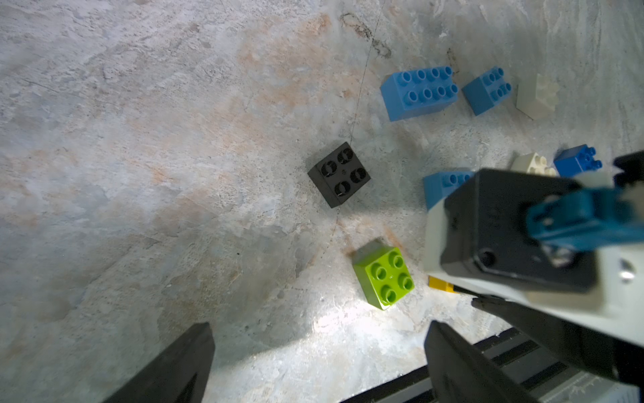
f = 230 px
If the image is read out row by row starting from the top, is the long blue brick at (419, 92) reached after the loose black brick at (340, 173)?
no

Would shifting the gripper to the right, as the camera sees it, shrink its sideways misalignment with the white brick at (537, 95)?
yes

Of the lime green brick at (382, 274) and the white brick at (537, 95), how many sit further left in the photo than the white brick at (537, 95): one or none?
one

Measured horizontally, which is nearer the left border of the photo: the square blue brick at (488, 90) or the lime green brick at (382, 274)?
the lime green brick

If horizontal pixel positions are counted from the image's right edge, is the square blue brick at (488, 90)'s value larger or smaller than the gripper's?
smaller

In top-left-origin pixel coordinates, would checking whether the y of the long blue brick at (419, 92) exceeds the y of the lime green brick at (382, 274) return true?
no

